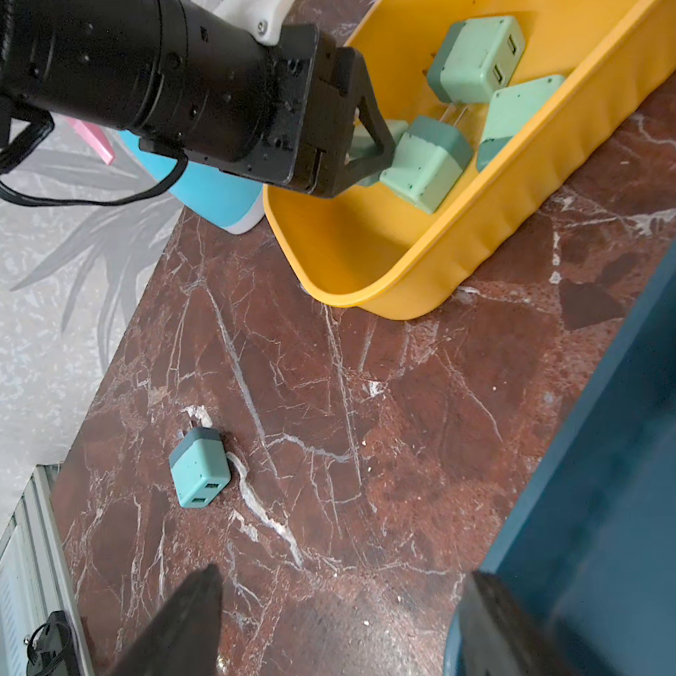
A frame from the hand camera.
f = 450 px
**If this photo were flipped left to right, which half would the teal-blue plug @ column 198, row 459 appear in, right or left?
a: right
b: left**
a

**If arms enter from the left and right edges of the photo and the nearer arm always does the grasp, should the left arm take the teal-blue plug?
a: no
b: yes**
b

